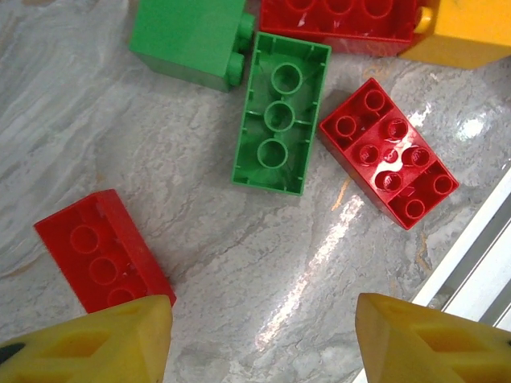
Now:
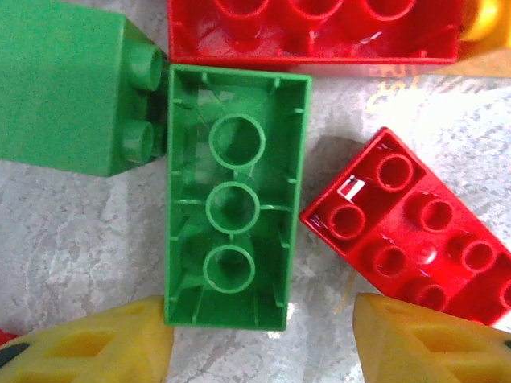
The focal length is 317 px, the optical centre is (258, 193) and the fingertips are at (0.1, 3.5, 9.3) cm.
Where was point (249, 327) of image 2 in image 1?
[280, 191]
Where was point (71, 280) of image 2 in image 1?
[162, 166]
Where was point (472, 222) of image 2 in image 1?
[418, 137]
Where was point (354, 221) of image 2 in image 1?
[350, 129]
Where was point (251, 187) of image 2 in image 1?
[291, 106]
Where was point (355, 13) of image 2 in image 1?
[358, 13]
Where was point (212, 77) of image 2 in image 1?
[277, 42]
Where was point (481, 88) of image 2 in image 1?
[432, 71]
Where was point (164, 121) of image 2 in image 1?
[247, 63]
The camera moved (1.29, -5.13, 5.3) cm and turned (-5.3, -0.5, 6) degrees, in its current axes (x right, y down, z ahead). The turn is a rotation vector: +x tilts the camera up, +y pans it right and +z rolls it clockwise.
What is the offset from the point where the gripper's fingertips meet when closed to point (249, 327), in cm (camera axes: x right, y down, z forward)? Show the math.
Match in image 1: (280, 191)
Lens distortion: small
With the camera's turn undone = (280, 191) rotated by (5.3, 0.5, -6) degrees = (281, 159)
Disparity in y = 159 − 327 = -168 px
Pixels from centre = 159 − 193 = -34 px
Depth = (focal length × move down − pixels from centre × move ahead) ÷ disparity = (317 × (-5.13) − (-34) × 5.3) ÷ (-168) = (-1626.21 − (-180.2)) ÷ (-168) = -1446.01 ÷ (-168) = 8.6 cm
Right of the camera = (x − centre x) × depth ÷ focal length = (249 − 258) × 8.6 ÷ 317 = -0.2 cm
Down from the camera = (y − centre y) × depth ÷ focal length = (327 − 193) × 8.6 ÷ 317 = 3.6 cm
Offset = (right, down, depth) − fingertips = (-0.2, 3.6, 8.6) − (0.1, 3.5, 9.3) = (-0.3, 0.1, -0.7) cm
Between the fingers? yes
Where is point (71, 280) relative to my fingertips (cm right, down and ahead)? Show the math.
Match in image 1: (162, 166)
Lens distortion: small
With the camera's turn undone = (162, 166) rotated by (5.3, 0.5, -6) degrees = (160, 146)
Disparity in y = 146 − 280 = -134 px
Pixels from centre = 146 − 193 = -47 px
Depth = (focal length × move down − pixels from centre × move ahead) ÷ disparity = (317 × (-5.13) − (-47) × 5.3) ÷ (-134) = (-1626.21 − (-249.1)) ÷ (-134) = -1377.11 ÷ (-134) = 10.3 cm
Right of the camera = (x − centre x) × depth ÷ focal length = (71 − 258) × 10.3 ÷ 317 = -6.1 cm
Down from the camera = (y − centre y) × depth ÷ focal length = (280 − 193) × 10.3 ÷ 317 = 2.8 cm
Offset = (right, down, depth) − fingertips = (-6.1, 2.8, 10.3) − (0.1, 3.5, 9.3) = (-6.2, -0.7, 1.0) cm
Between the fingers? no
